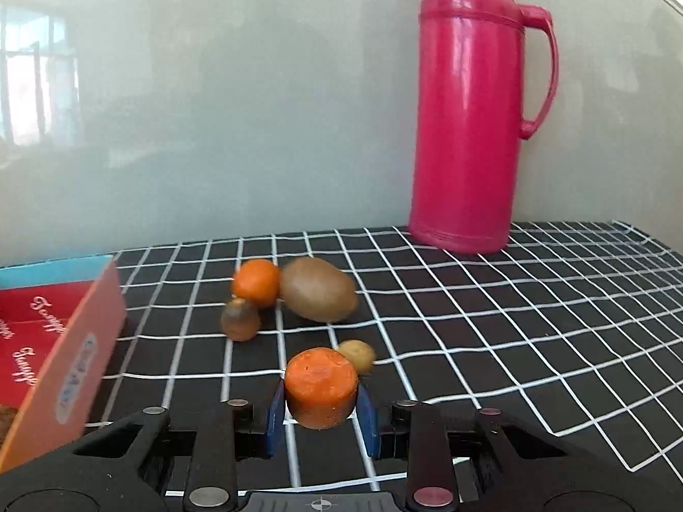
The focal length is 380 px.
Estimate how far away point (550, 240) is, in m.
0.467
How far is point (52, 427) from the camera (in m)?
0.157
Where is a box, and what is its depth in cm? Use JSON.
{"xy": [24, 337], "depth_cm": 27.0}
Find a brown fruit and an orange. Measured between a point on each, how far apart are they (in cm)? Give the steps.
Brown fruit: at (320, 293), depth ≈ 28.3 cm
Orange: at (255, 284), depth ≈ 30.0 cm
Difference across the image ≈ 5.2 cm
Depth difference = 30.0 − 28.3 = 1.7 cm
Straight-line distance = √(difference across the image² + depth difference²) = √(5.2² + 1.7²) = 5.5 cm
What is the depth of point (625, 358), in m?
0.246
